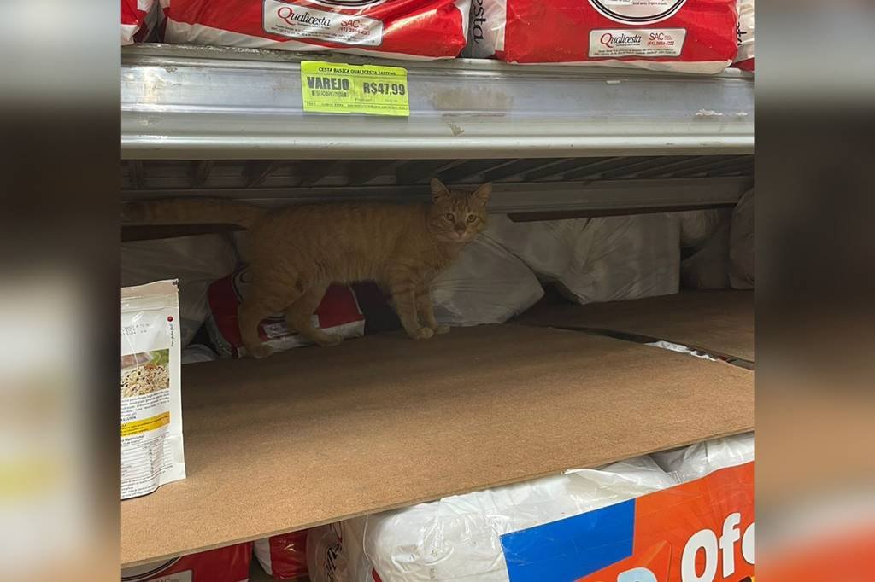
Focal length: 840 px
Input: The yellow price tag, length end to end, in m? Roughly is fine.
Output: About 0.1 m.
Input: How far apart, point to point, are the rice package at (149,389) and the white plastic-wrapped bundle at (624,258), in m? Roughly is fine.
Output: About 1.5 m.
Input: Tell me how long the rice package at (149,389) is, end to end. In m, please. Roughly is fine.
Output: About 0.2 m.
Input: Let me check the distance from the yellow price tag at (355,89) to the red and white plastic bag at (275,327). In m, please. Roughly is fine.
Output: About 0.9 m.
